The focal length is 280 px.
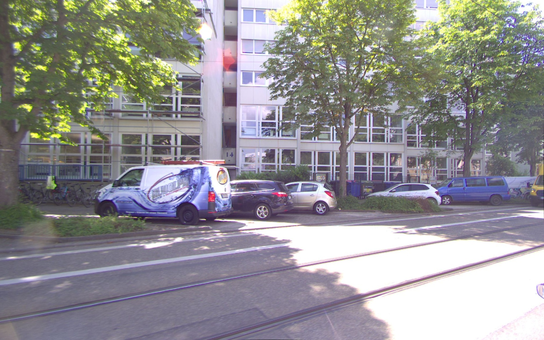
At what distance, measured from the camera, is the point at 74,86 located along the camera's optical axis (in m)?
8.60

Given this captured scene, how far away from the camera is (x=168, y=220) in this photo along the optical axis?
9.70 metres

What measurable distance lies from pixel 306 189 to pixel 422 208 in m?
5.99

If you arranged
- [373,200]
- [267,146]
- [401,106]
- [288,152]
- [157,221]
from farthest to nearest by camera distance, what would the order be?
[288,152]
[267,146]
[373,200]
[401,106]
[157,221]

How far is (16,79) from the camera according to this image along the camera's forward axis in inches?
396

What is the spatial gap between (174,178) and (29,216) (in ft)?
13.9

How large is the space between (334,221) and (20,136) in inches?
407

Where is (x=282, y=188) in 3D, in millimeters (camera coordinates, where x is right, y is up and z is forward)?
(322, -623, 10919)

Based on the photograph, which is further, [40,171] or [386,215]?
[40,171]

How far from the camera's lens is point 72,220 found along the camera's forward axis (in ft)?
24.0

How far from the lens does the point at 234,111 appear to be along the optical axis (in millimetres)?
25758

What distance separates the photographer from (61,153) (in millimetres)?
19874

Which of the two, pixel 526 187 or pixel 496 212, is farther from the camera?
pixel 526 187

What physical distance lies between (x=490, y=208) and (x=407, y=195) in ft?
15.1

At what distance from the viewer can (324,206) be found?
481 inches

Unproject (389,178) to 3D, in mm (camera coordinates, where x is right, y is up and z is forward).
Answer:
(11490, -573, 27701)

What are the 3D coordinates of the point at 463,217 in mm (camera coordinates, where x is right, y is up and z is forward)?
(7499, -1737, 11062)

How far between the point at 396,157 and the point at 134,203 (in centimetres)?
2638

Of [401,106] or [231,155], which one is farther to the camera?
[231,155]

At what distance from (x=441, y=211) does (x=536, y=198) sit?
9965mm

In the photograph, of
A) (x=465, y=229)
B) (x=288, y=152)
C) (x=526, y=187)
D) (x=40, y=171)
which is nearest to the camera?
(x=465, y=229)

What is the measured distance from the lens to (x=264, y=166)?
25188mm

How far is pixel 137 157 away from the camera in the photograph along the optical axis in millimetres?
20672
